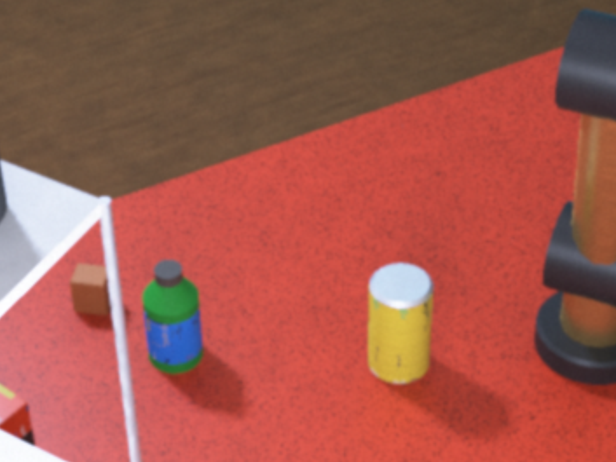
Prompt: depth from camera for the block at (89, 290)
Use a full sentence.
Response: In this image, the depth of the block at (89, 290) is roughly 6 ft.

Prompt: Give me the depth of point (75, 405). Use a full sentence.
Response: Looking through the camera, point (75, 405) is about 5 ft away.

Prompt: Could you check if point (419, 293) is closer to the camera than 2 ft? Reply YES or NO.
Response: NO

Prompt: Tell me if point (374, 433) is nearer to the camera than 2.2 ft. Reply YES or NO.
Response: NO

Prompt: Is the gap between the camera and point (595, 353) smaller than 3 ft? Reply YES or NO.
Response: NO

